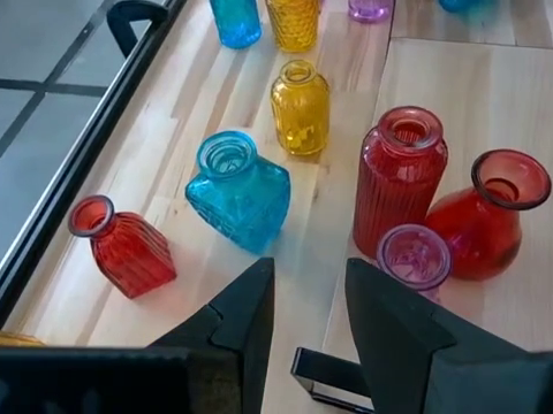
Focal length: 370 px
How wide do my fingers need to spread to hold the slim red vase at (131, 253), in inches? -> 2.1
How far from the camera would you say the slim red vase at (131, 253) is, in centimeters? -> 31.7
